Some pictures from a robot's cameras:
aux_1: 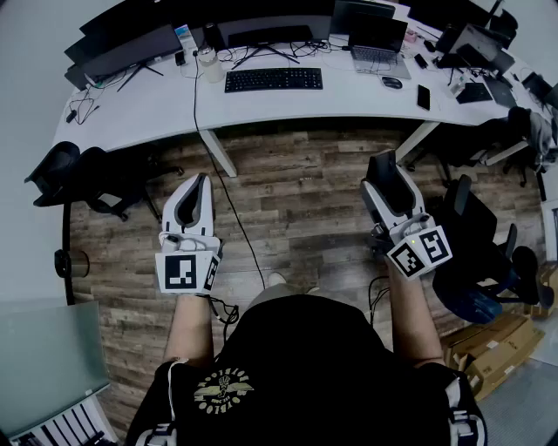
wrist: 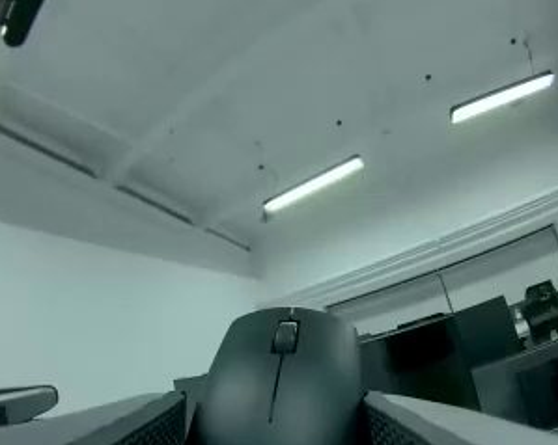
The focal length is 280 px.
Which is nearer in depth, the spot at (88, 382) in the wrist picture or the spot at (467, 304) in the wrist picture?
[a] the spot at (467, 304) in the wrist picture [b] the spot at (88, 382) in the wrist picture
b
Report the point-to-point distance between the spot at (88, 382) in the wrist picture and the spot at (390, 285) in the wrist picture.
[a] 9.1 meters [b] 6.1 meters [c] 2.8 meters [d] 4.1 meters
d
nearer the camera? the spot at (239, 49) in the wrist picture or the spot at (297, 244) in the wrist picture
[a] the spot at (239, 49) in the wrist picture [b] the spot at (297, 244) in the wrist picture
a
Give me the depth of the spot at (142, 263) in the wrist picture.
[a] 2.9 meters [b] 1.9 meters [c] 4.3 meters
a
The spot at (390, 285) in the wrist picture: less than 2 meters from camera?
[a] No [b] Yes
a
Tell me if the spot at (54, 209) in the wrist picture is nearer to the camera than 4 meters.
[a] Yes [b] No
a
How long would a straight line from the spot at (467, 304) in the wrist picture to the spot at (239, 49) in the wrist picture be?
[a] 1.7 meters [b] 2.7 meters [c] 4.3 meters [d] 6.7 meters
c
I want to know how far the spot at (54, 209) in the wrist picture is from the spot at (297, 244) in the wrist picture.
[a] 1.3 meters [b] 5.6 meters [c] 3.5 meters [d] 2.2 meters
c
